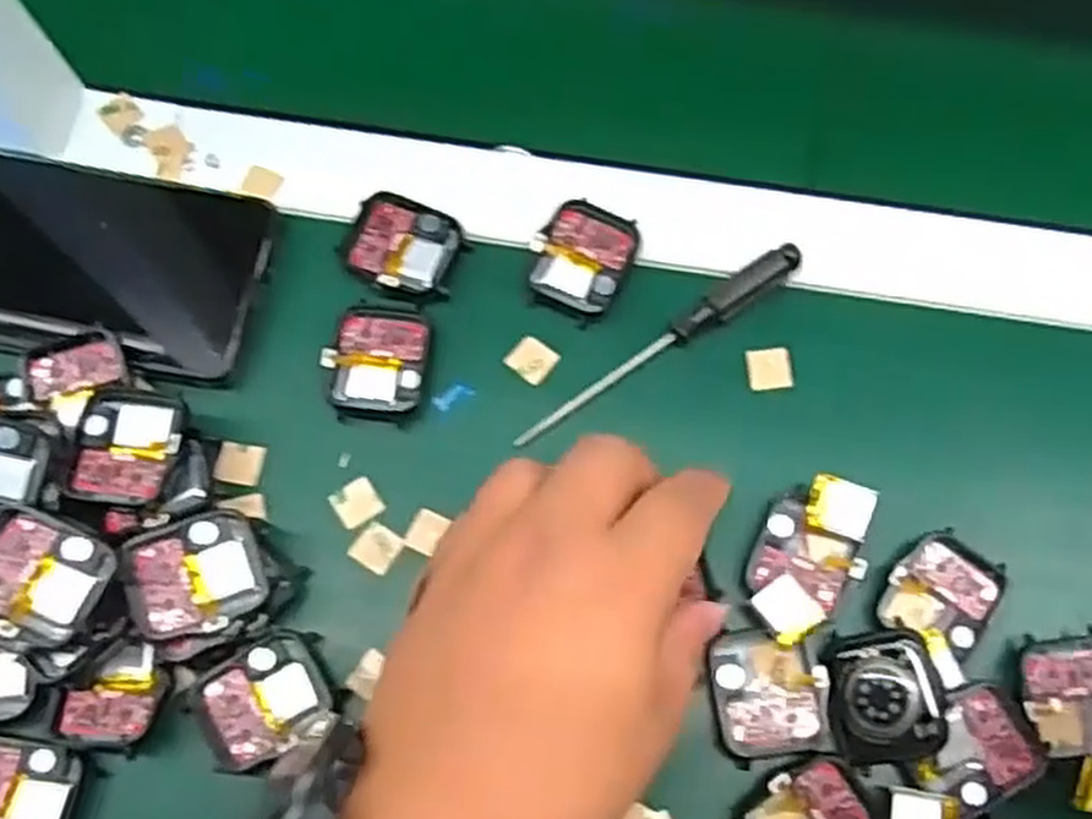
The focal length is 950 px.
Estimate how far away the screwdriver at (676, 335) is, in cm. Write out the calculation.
Edges: (516, 438), (801, 253)
Physical span across the view ≈ 13.1 cm
Span in pixels = √((801 − 516)² + (438 − 253)²) = 340 px
Distance = focal length × physical span / span in pixels = 950 × 13.1 / 340 = 36.6 cm
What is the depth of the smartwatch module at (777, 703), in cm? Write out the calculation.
Edges: (756, 630), (756, 761)
Physical span across the view ≈ 4.6 cm
Span in pixels = 761 − 630 = 131 px
Distance = focal length × physical span / span in pixels = 950 × 4.6 / 131 = 33.4 cm
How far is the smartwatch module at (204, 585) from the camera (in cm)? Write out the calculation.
Edges: (127, 602), (263, 556)
Physical span across the view ≈ 4.8 cm
Span in pixels = √((263 − 127)² + (602 − 556)²) = 144 px
Distance = focal length × physical span / span in pixels = 950 × 4.8 / 144 = 31.7 cm
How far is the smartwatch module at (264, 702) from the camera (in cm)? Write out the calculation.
Edges: (202, 729), (327, 675)
Physical span across the view ≈ 4.7 cm
Span in pixels = √((327 − 202)² + (729 − 675)²) = 136 px
Distance = focal length × physical span / span in pixels = 950 × 4.7 / 136 = 32.8 cm
